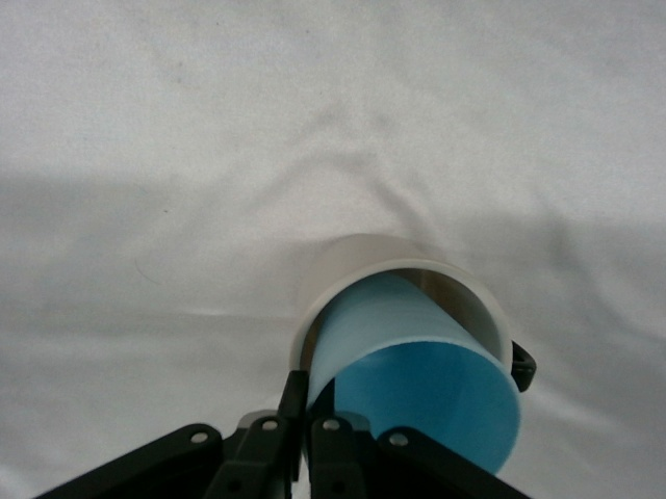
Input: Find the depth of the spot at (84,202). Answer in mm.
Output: 222 millimeters
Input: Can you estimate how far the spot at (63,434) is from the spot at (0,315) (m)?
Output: 0.083 meters
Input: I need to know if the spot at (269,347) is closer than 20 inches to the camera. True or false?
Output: true
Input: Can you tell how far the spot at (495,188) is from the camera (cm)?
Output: 24.1 centimeters
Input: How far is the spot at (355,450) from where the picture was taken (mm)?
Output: 106 millimeters
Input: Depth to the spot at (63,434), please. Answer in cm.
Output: 24.9 centimeters
